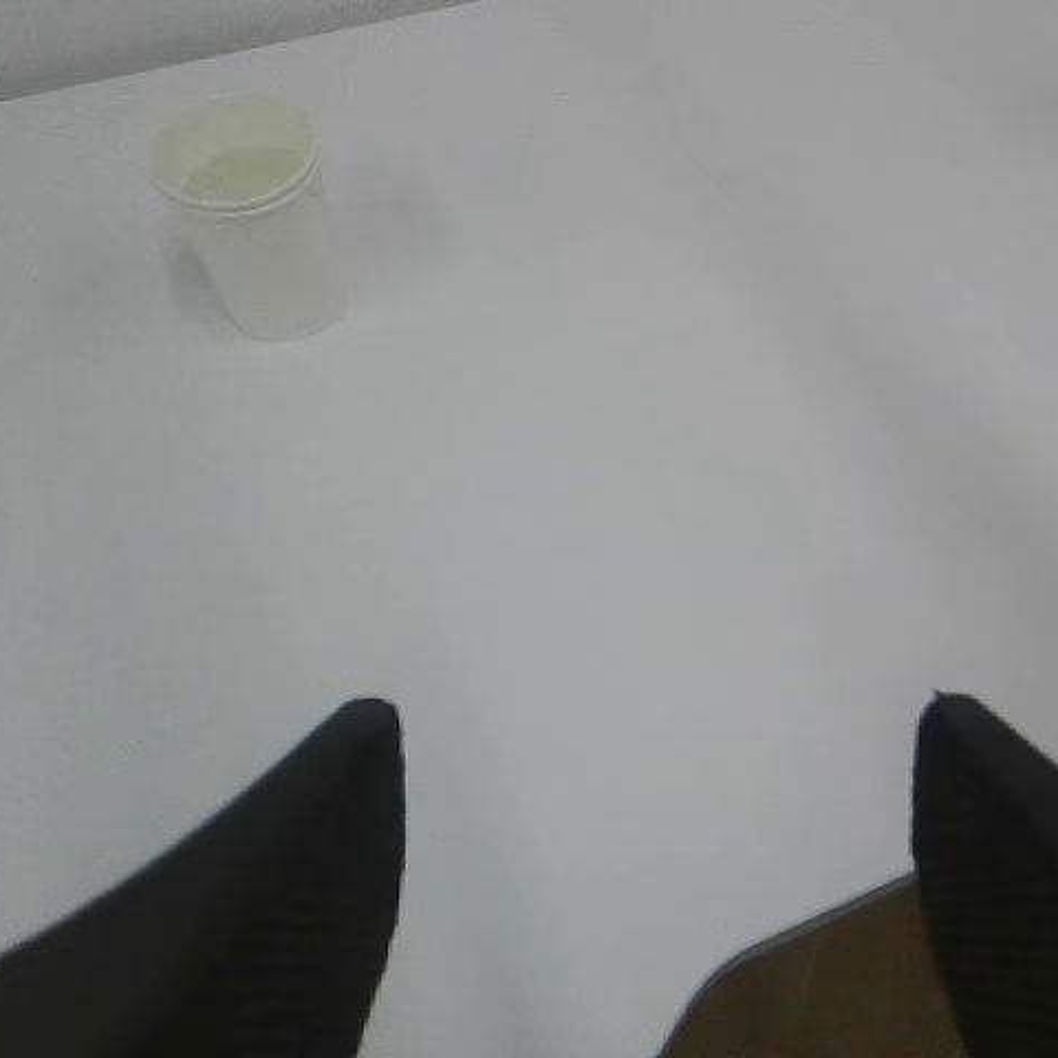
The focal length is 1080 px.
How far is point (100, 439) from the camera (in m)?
0.46
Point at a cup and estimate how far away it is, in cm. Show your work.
Position in the image: (234, 164)
Edges: (223, 98), (270, 338)
Size in the image = sqrt((270 - 223)^2 + (338 - 98)^2) = 245 px
Actual size: about 10.2 cm
Depth = focal length * actual size / size in the image = 1080 * 10.2 / 245 = 45.0 cm
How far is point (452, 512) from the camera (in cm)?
43.6
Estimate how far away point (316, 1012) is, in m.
0.09
